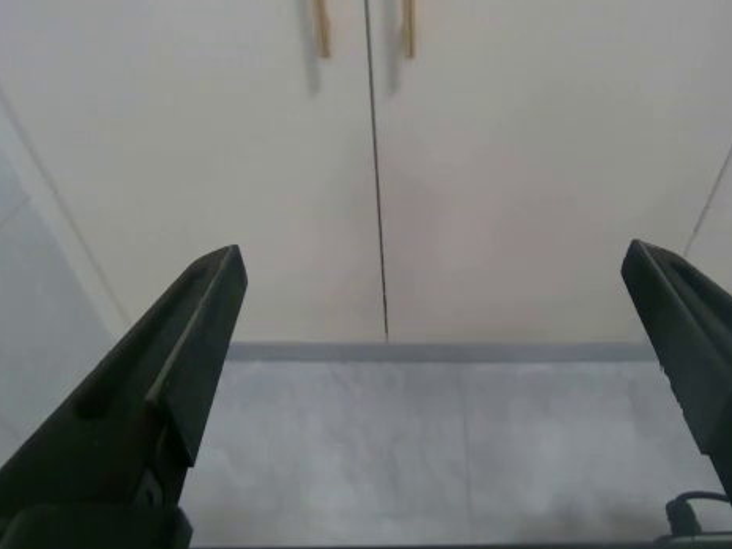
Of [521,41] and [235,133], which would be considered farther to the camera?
[235,133]

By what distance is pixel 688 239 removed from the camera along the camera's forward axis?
0.66m

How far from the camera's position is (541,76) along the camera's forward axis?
526 mm

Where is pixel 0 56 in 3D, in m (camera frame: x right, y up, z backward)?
(-0.377, 0.225, -0.553)

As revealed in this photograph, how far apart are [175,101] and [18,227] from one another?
0.902 ft

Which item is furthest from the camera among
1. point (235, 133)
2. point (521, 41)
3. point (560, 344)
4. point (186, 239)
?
point (560, 344)

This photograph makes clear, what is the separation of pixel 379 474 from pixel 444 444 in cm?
11.7

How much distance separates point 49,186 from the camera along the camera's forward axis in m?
0.67

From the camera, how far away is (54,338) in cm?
72.8

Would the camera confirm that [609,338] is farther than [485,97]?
Yes

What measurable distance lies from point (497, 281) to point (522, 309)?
0.07 metres

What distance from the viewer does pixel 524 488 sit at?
2.502 feet

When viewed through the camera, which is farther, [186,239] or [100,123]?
[186,239]

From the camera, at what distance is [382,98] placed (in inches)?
21.90

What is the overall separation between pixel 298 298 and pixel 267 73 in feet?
1.12

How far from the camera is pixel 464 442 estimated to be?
83.4 cm

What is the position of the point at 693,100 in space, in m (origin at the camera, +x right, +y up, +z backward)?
(0.350, 0.187, -0.531)

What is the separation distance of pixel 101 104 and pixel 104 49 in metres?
0.07

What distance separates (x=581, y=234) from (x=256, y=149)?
16.72 inches

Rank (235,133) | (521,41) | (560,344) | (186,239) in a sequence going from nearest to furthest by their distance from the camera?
(521,41) < (235,133) < (186,239) < (560,344)

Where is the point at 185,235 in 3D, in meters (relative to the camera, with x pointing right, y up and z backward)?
(-0.245, 0.052, -0.709)

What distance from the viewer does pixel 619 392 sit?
0.87 m

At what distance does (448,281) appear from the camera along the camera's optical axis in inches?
29.24
